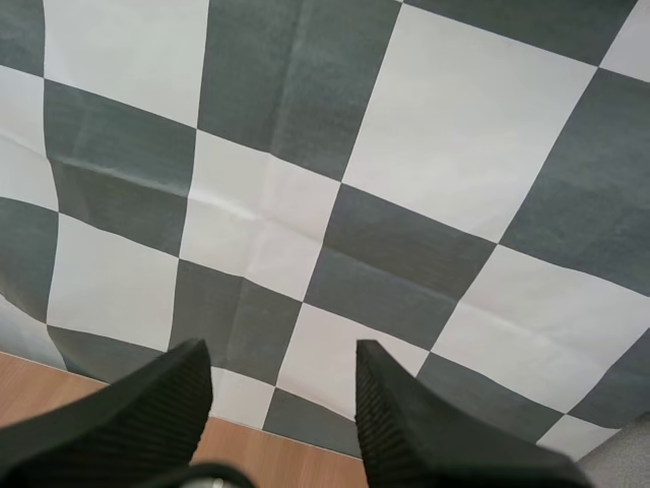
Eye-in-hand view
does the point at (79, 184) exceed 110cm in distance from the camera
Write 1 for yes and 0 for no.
0
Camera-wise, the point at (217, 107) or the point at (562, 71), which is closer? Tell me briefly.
The point at (562, 71), it seems.
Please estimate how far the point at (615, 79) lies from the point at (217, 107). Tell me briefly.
About 33.8cm apart.
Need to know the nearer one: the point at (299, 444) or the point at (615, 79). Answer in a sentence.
The point at (615, 79) is closer to the camera.
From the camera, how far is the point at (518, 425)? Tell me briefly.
Around 46.6cm.
